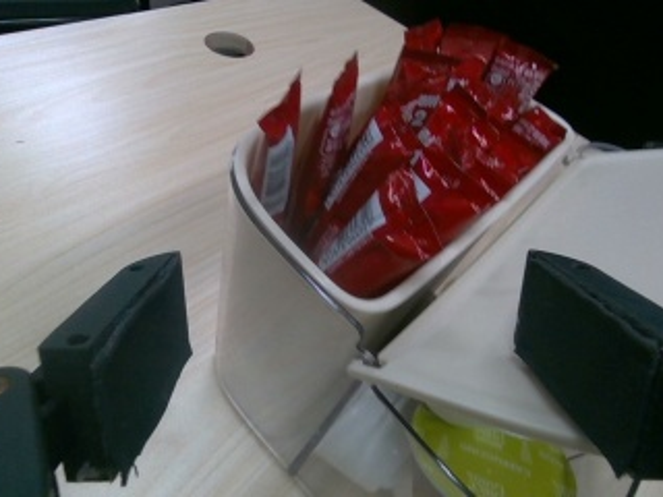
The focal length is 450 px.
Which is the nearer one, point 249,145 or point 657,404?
point 657,404

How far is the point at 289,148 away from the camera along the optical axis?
0.130 metres

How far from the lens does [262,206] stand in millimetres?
140

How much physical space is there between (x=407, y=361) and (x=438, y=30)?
0.449 ft

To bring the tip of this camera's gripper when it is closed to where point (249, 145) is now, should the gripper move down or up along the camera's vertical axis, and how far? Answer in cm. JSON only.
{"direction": "up", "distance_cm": 4.0}

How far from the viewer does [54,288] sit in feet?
0.772

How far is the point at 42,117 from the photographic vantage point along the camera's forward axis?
312 mm

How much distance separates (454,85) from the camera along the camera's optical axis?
177 mm

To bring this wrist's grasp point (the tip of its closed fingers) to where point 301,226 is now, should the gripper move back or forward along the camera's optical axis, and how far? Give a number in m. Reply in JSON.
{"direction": "forward", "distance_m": 0.058}

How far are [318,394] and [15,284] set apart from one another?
187 mm

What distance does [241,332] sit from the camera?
17.2 centimetres

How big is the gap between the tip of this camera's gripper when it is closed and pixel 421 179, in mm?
46

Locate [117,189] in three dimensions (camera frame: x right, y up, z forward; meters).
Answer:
(-0.142, 0.039, 0.289)

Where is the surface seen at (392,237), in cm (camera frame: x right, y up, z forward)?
(1.6, 0.3, 12.4)

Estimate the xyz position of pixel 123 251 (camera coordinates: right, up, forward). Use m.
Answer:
(-0.124, -0.002, 0.262)

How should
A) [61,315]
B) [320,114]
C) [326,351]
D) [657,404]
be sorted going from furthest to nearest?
[61,315] > [320,114] > [326,351] > [657,404]

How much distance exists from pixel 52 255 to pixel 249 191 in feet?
0.592

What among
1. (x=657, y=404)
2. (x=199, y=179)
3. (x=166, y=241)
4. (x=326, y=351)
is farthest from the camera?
(x=199, y=179)

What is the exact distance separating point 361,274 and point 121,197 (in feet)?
0.709

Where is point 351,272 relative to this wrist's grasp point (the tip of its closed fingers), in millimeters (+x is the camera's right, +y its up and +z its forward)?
(2, 0, 21)

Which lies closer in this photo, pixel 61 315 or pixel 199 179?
pixel 61 315

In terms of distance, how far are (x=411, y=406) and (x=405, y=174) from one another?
0.086 meters

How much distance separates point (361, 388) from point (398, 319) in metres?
0.022

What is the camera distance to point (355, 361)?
0.391 feet

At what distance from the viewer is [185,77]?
388 millimetres

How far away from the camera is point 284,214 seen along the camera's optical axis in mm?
159

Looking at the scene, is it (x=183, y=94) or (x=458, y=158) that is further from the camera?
(x=183, y=94)
